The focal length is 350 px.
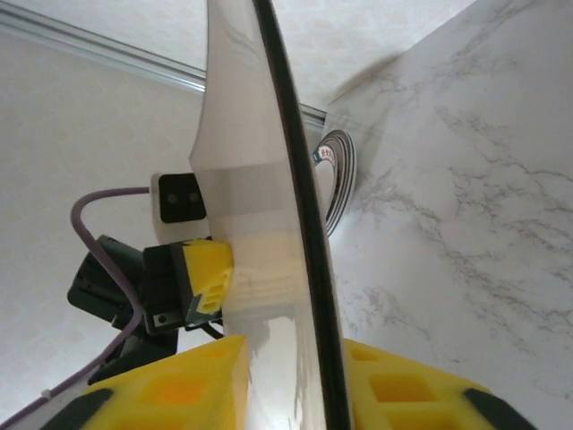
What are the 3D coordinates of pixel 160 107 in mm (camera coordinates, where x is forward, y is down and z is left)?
(705, -223, 252)

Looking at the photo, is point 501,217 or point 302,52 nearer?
point 501,217

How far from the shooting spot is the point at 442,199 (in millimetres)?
350

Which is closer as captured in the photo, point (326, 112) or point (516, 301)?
point (516, 301)

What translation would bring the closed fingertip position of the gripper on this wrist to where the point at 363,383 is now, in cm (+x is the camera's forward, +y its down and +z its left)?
(-2.7, -0.5, -1.4)

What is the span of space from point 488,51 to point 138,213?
62.4 cm

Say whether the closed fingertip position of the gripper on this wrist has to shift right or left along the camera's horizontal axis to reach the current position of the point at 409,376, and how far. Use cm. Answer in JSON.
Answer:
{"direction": "right", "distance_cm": 2.4}

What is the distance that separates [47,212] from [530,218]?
730 mm

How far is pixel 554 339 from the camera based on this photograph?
224 mm

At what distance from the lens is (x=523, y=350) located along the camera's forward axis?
24.1 centimetres

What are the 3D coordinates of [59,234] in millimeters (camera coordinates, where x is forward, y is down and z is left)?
(649, 30, 421)

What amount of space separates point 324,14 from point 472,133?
0.244m

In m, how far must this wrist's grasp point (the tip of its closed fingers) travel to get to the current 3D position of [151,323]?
0.203

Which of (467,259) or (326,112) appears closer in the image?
(467,259)

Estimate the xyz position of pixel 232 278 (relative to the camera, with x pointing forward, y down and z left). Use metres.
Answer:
(0.224, 0.038, 0.034)

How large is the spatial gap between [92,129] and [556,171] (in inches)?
28.10

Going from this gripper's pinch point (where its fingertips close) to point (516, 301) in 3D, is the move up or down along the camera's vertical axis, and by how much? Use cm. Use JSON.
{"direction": "down", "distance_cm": 2.5}

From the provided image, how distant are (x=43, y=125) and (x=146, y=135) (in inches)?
6.99

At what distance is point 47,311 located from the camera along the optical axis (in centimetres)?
64.4

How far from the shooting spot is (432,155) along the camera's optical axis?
1.246ft

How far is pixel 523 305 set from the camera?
248 mm

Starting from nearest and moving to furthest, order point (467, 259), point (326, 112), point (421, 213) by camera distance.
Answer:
point (467, 259) < point (421, 213) < point (326, 112)

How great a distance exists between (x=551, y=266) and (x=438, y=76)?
0.255 metres

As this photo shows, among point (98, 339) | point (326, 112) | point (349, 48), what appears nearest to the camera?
point (349, 48)

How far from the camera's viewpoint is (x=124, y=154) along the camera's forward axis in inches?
26.97

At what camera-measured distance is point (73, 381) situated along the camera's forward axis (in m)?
0.363

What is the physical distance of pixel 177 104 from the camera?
2.348 feet
